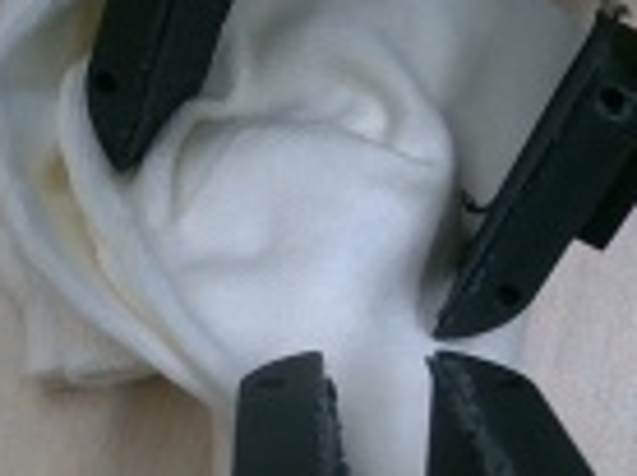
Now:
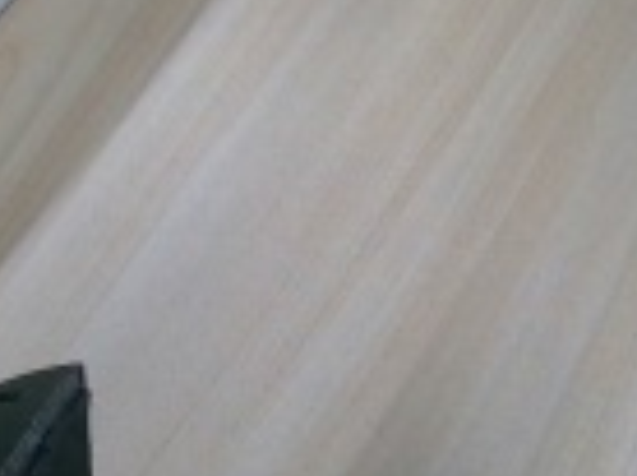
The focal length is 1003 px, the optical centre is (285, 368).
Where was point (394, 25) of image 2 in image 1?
hidden
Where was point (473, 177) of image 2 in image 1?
hidden
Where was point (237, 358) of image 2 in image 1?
out of view
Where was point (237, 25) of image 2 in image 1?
out of view
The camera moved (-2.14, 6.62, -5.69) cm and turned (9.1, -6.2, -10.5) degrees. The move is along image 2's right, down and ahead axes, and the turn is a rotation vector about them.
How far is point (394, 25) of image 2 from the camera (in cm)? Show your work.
Same point in image 1: hidden, so can't triangulate
Estimated depth ≈ 21.4 cm
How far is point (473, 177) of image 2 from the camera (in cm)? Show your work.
Same point in image 1: hidden, so can't triangulate
Estimated depth ≈ 20.0 cm
